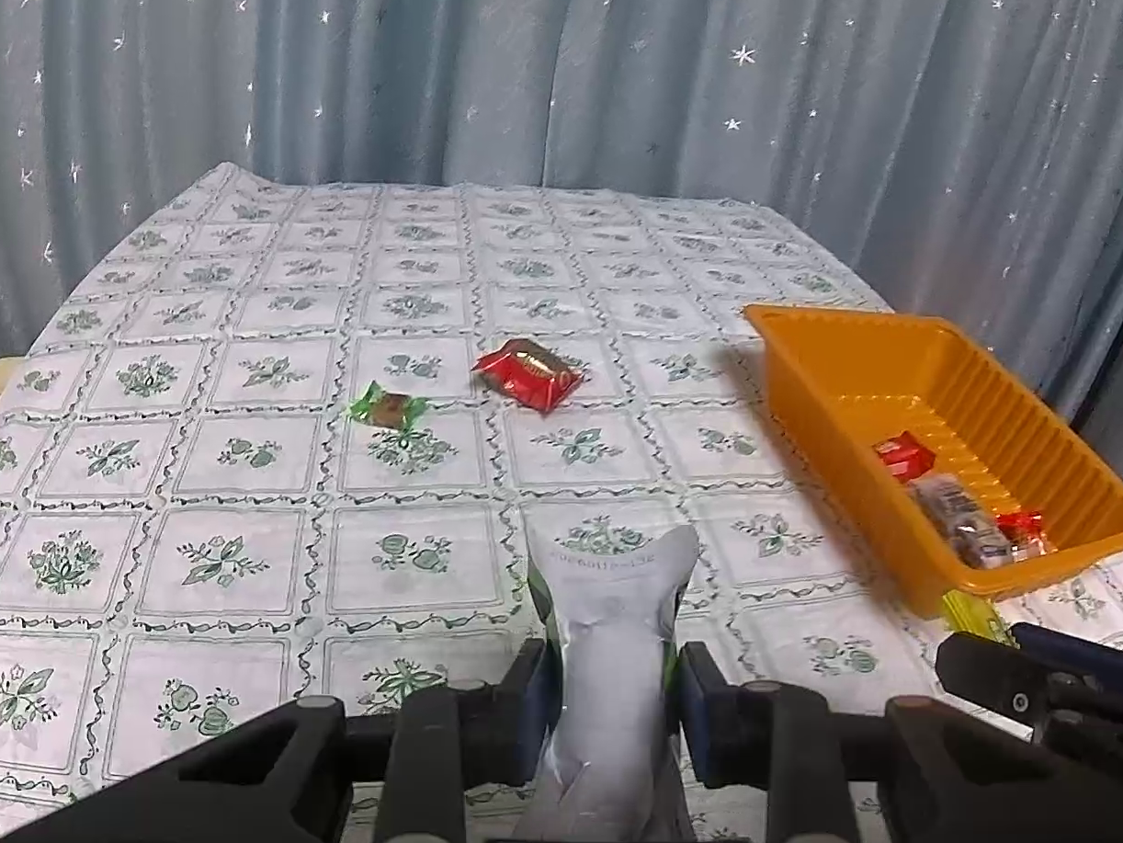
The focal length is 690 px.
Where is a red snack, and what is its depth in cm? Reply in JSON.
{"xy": [520, 370], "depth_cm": 43.7}
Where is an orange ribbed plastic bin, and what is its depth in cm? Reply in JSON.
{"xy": [852, 378], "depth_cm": 52.2}
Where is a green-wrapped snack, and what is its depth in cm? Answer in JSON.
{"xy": [377, 406], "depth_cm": 40.6}
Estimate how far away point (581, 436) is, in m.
0.43
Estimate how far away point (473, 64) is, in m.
0.71
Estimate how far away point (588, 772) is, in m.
0.12
